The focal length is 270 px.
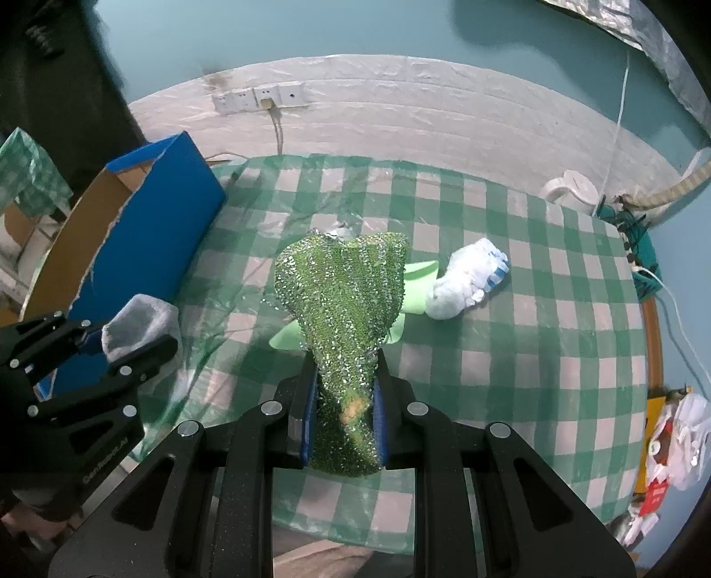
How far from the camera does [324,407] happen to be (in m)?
0.095

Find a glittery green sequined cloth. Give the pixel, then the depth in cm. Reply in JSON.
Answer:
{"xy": [342, 294], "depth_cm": 11.0}

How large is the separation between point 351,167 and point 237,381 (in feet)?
0.901

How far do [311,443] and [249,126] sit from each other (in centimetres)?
97.0

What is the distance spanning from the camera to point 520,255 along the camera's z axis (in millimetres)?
270

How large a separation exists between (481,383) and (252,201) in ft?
1.068

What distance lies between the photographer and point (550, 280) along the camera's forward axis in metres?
0.253

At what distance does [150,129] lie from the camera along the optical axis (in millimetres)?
809

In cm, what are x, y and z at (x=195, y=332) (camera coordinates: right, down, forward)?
(-15.1, 4.5, 24.7)

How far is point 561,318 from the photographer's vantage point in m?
0.233

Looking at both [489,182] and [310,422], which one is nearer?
[310,422]

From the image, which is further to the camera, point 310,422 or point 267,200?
point 267,200

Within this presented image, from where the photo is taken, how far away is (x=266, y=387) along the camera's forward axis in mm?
231

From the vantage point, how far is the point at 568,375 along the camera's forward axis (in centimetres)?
20.4

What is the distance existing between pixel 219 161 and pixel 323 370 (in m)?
1.115

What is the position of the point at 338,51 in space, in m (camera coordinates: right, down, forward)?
(-0.014, -0.590, 0.497)

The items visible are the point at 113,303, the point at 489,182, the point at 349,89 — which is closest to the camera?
the point at 113,303

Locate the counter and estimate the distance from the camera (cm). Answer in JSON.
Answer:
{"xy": [556, 338], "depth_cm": 22.5}

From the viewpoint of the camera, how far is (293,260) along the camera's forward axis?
0.381ft
